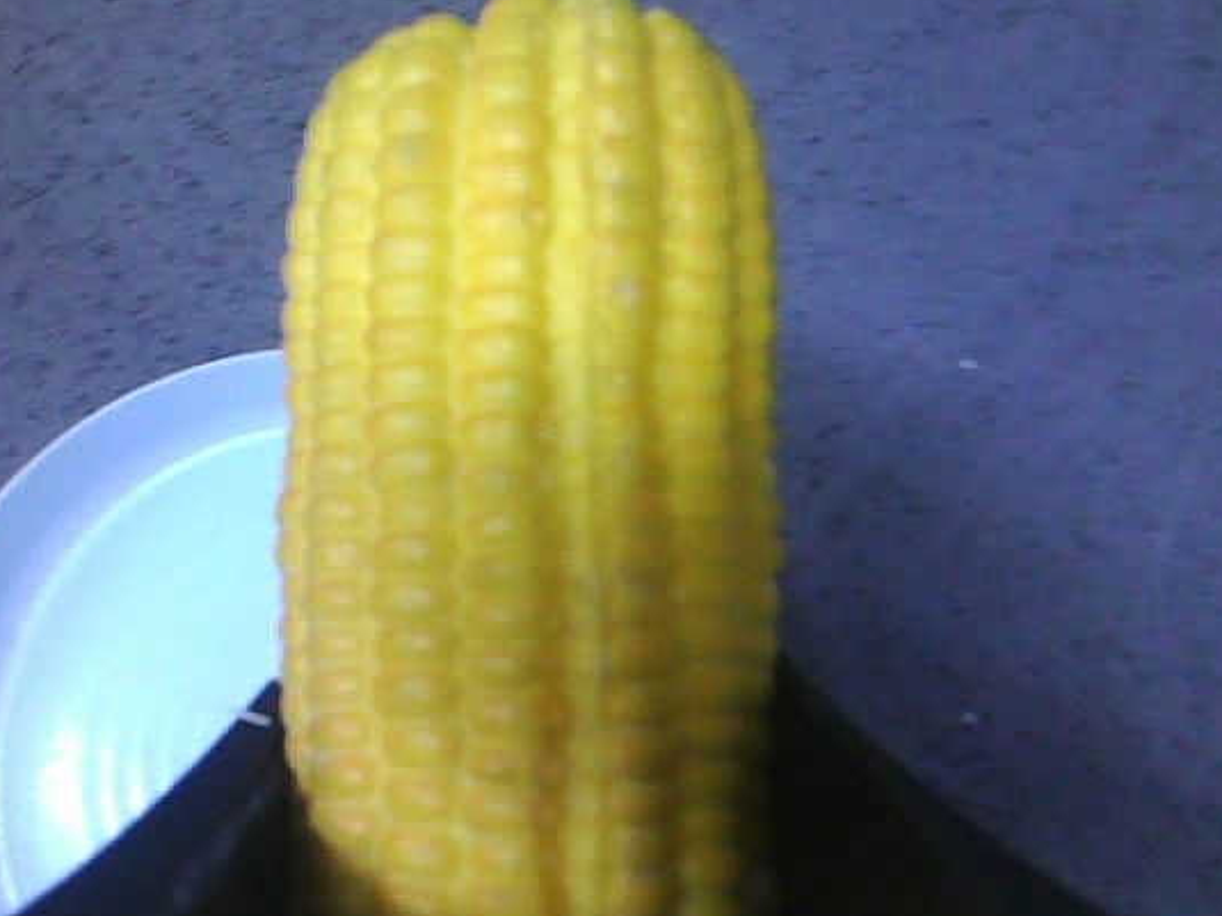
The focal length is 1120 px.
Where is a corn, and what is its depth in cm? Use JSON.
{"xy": [533, 553], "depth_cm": 8.8}
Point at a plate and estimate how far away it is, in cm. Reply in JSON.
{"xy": [92, 636], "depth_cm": 26.5}
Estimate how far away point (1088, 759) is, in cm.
24.7
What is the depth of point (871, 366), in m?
0.278
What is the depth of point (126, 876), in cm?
7.4
